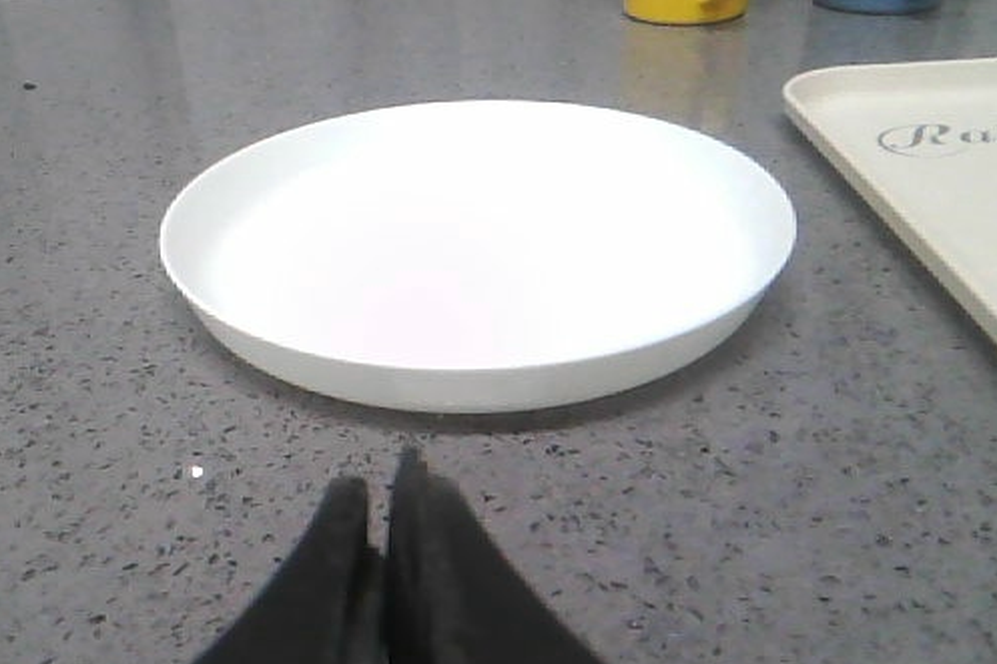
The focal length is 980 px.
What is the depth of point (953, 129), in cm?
37.0
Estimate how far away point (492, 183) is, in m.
0.36
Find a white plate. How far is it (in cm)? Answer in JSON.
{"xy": [482, 255], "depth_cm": 30.8}
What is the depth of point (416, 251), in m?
0.31
